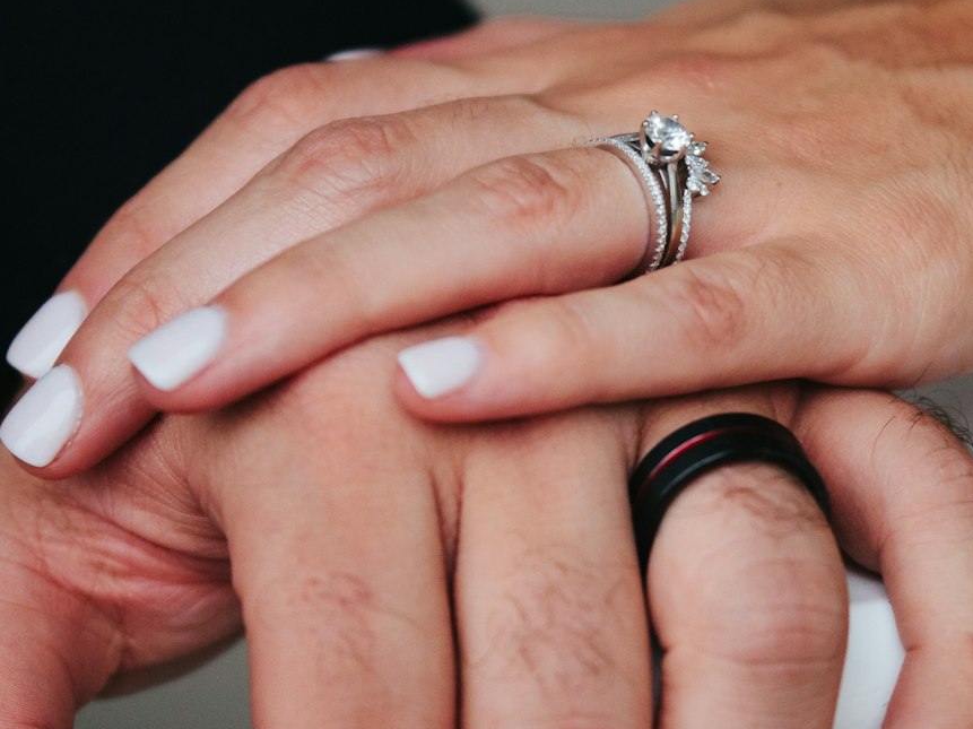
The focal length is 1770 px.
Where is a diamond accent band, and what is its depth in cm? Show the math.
Location: (666, 181)
Edges: (656, 111), (676, 262)
Apparent size = sqrt((676 - 656)^2 + (262 - 111)^2) = 152 px
Actual size ≈ 1.8 cm
Distance from the camera = focal length * actual size / apparent size = 1770 * 1.8 / 152 = 21.0 cm
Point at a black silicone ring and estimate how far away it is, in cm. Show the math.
Location: (712, 456)
Edges: (628, 494), (796, 437)
Apparent size = sqrt((796 - 628)^2 + (494 - 437)^2) = 177 px
Actual size ≈ 1.9 cm
Distance from the camera = focal length * actual size / apparent size = 1770 * 1.9 / 177 = 19.0 cm
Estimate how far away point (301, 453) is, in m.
0.186
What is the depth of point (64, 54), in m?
0.299
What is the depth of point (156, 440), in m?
0.203
